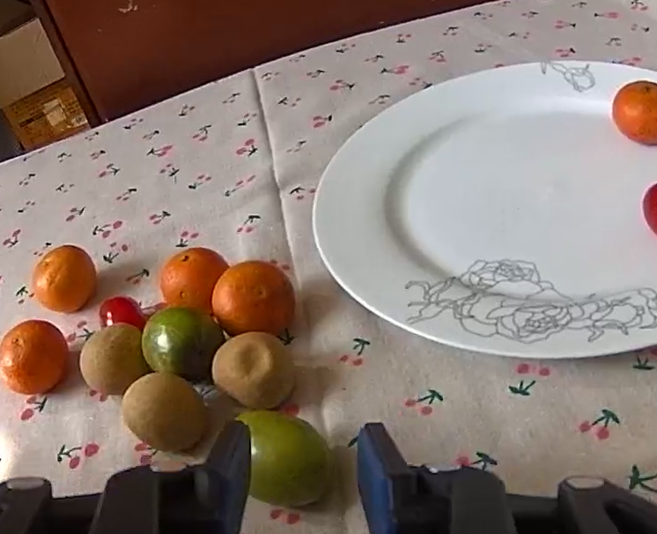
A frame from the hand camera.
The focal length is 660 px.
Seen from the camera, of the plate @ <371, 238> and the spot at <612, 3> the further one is the spot at <612, 3>.
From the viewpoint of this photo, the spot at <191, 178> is 36.3 cm away.
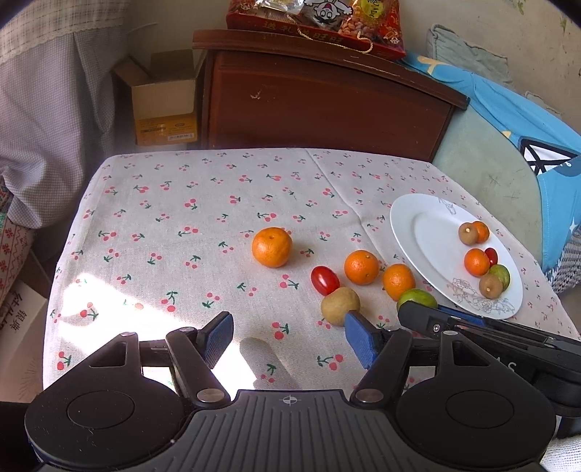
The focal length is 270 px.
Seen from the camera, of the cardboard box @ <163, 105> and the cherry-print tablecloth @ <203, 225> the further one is the cardboard box.
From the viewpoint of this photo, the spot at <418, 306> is 15.7 cm away.
